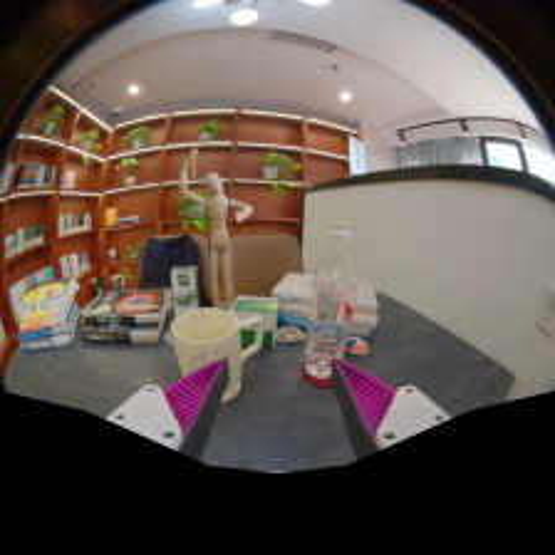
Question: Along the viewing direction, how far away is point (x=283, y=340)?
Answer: 41.6 centimeters

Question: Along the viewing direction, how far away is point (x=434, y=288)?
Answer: 47.2 centimeters

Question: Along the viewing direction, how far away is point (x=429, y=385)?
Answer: 25.9 centimeters

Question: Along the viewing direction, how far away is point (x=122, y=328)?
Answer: 35.8 centimeters

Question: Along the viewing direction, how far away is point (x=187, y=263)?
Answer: 95.1 centimeters

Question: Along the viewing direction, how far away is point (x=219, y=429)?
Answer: 20.9 centimeters

